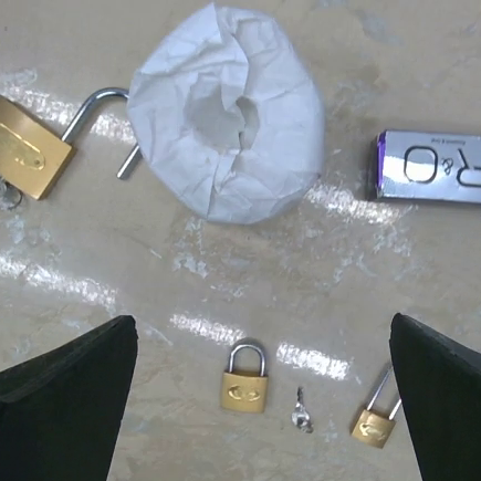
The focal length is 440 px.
Please say if the small padlock @ column 374, row 426 is on the left or right of the tool. Answer: right
Looking down the gripper's axis, how far ahead of the tips is the brass padlock @ column 243, row 389? (in millimeters) Number only. Answer: 70
Estimate how far from the lens the small padlock @ column 374, row 426 is. (in millimeters) Number only. Answer: 357
how much to nudge the hand left or right for the brass padlock @ column 243, row 389
(in millimeters) Answer: left: 17
